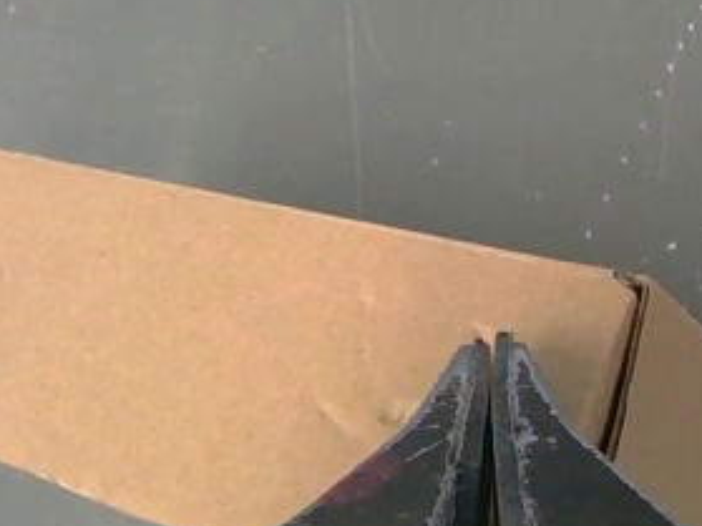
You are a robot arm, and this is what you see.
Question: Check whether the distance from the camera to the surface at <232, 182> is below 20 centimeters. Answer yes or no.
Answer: no

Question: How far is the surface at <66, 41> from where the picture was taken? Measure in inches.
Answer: 20.0 inches

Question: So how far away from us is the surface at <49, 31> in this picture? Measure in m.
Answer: 0.516 meters

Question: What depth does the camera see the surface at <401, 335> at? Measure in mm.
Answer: 184 millimeters

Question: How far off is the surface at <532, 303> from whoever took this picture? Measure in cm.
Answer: 17.6 centimeters

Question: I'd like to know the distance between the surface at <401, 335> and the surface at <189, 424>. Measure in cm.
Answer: 4.5 centimeters

